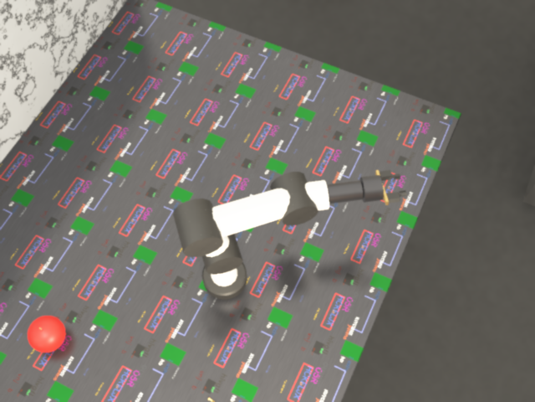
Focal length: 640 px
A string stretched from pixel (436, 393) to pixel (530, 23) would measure 1.6 m.
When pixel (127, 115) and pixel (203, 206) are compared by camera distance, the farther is pixel (127, 115).
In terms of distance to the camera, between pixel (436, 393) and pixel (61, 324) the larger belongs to pixel (436, 393).
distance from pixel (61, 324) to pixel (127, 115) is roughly 0.6 m
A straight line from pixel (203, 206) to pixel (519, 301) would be 1.3 m long.
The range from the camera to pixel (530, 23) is 2.7 m.
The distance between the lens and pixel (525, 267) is 2.2 m.
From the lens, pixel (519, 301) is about 2.1 m away.
